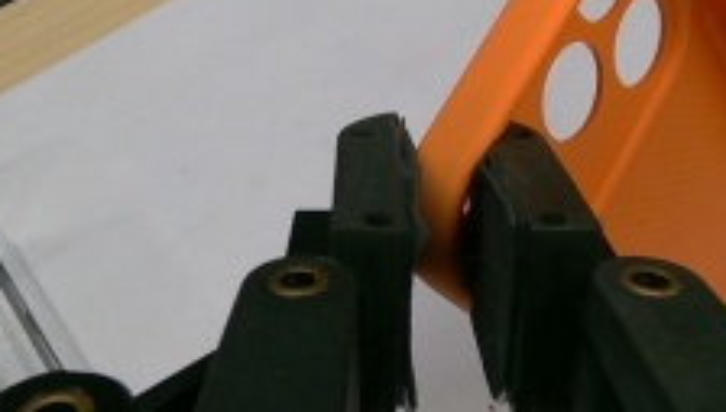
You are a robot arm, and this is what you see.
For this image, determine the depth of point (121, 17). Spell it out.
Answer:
Four hundred fourteen millimetres.
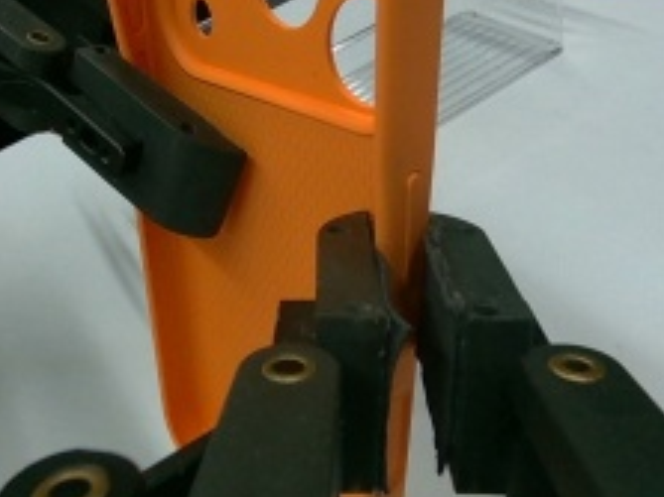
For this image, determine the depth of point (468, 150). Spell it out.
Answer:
Three hundred thirty-four millimetres.
